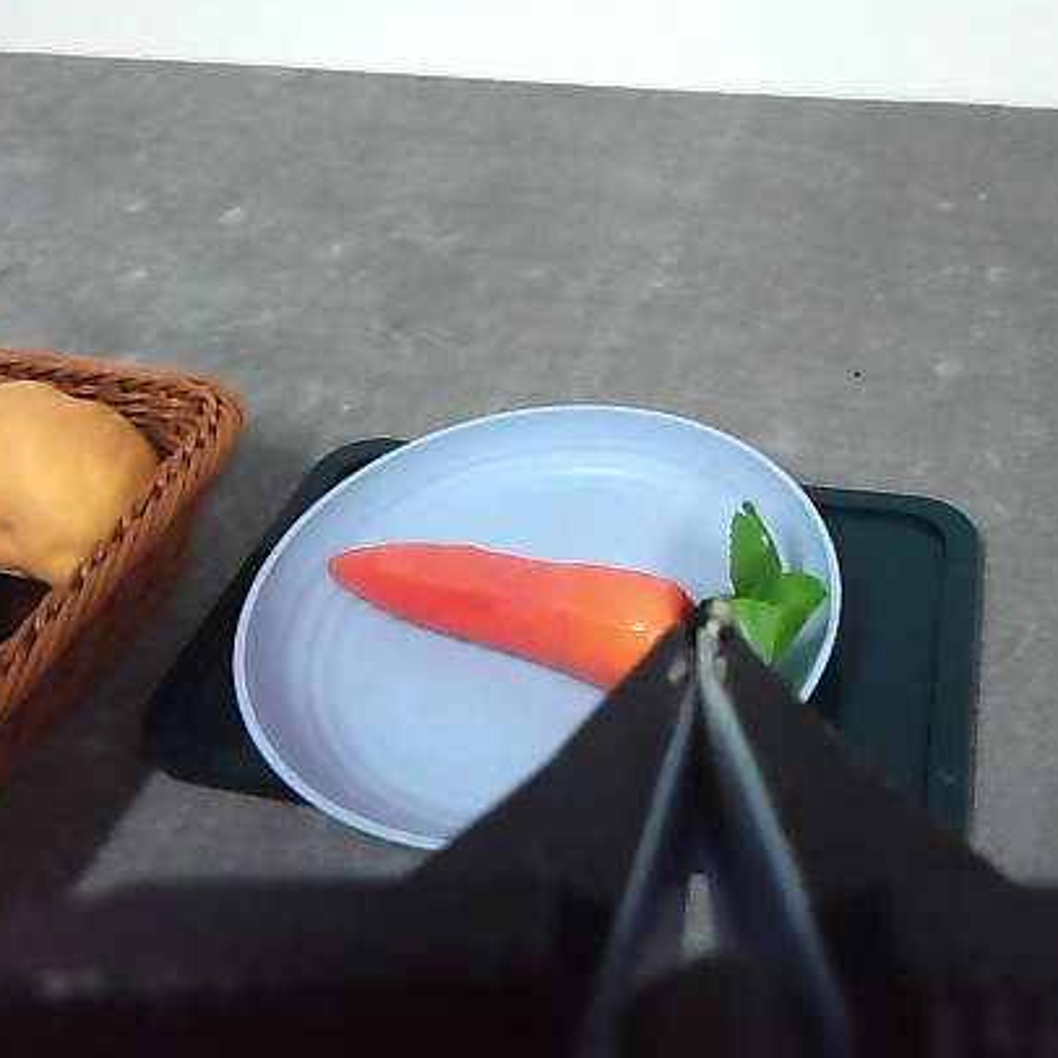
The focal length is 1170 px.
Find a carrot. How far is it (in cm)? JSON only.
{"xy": [587, 621], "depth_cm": 36.7}
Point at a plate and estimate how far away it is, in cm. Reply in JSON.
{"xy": [402, 725], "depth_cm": 38.2}
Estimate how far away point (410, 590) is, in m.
0.40
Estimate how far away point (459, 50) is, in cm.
80.0
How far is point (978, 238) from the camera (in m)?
0.62
